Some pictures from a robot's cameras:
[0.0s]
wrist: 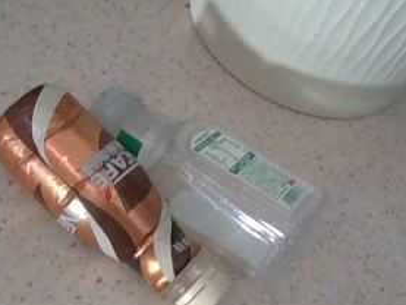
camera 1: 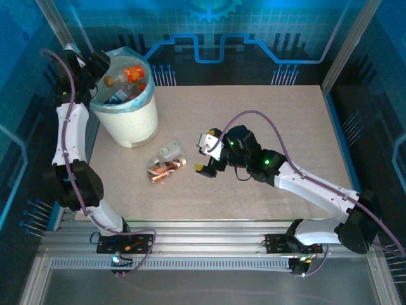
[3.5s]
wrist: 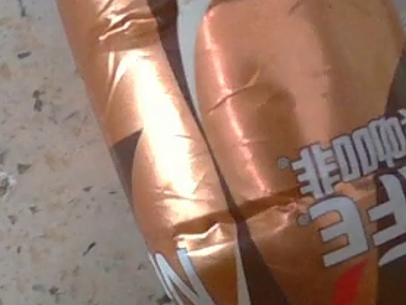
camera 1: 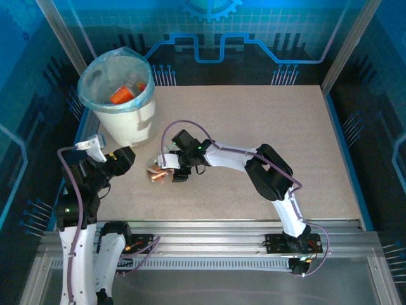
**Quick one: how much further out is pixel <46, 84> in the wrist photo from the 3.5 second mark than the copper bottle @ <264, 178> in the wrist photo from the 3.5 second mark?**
0.055m.

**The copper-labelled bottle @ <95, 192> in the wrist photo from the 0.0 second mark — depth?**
0.321m.

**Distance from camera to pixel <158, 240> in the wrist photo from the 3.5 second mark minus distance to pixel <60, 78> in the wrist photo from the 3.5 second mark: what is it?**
-0.047m.

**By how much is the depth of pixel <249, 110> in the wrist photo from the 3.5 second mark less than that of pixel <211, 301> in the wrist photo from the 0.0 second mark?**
0.245m.

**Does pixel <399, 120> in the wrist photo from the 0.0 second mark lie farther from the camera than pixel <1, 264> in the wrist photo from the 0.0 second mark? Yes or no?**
Yes.

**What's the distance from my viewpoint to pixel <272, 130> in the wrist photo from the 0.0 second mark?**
0.452m.

